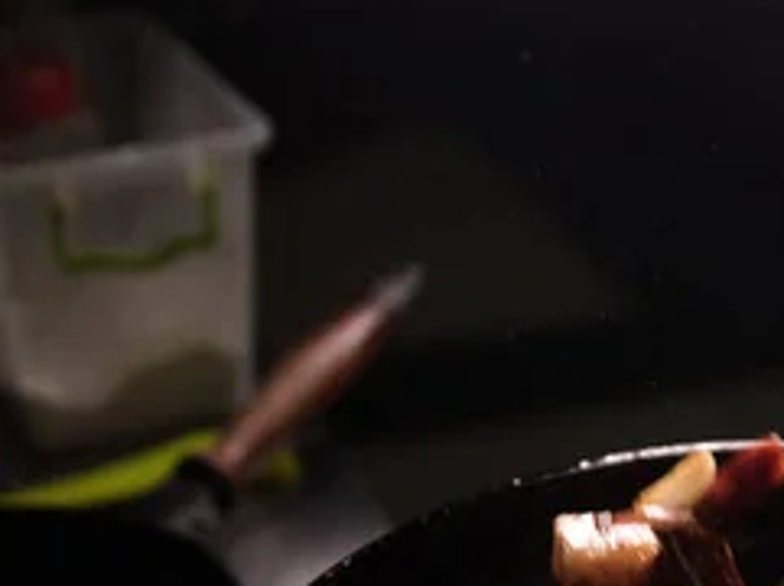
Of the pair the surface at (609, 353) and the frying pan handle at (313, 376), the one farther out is the surface at (609, 353).
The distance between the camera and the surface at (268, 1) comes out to 5.9 ft.
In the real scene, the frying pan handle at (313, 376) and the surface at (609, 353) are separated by 1.1 ft, point to point.
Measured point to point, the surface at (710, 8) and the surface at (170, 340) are 1.0 ft apart.
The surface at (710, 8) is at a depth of 5.2 ft.
